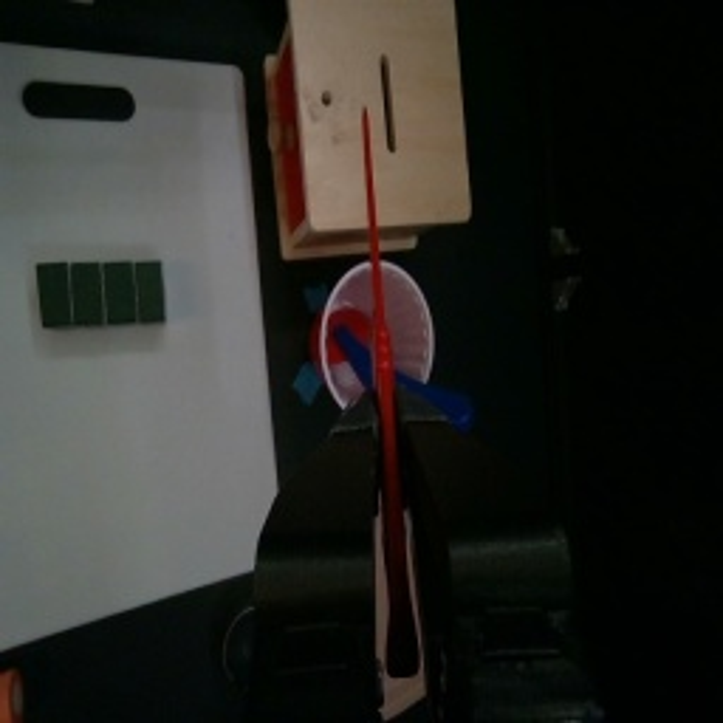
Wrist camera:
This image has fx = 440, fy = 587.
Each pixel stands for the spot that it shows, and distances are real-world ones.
dist pixel (532, 399) to pixel (1, 252): 56.3 cm
closest between pixel (495, 340) and pixel (297, 323): pixel (297, 323)
viewer distance to pixel (103, 549): 38.3 cm
camera-to-pixel (182, 266) distance: 40.5 cm
pixel (213, 179) z distance from camera: 41.4 cm
estimated depth of pixel (1, 252): 35.1 cm
camera-to-pixel (532, 399) distance: 57.0 cm
